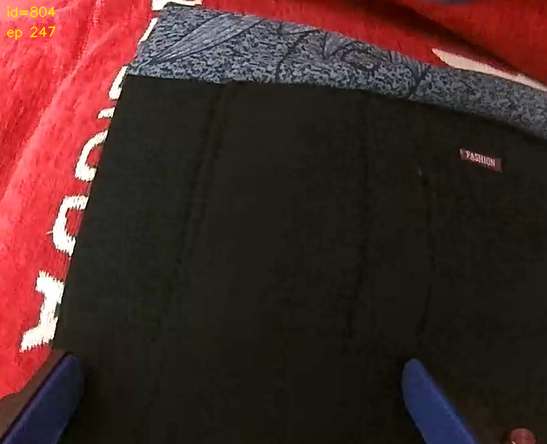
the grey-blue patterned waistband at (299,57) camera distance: 15 cm
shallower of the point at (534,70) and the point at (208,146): the point at (208,146)
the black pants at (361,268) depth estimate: 12 cm
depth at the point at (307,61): 15 cm
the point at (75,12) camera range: 20 cm
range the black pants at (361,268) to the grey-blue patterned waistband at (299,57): 9 cm
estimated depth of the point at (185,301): 12 cm
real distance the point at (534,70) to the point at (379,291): 21 cm
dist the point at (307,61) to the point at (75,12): 17 cm
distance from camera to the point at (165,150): 13 cm
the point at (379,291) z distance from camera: 12 cm
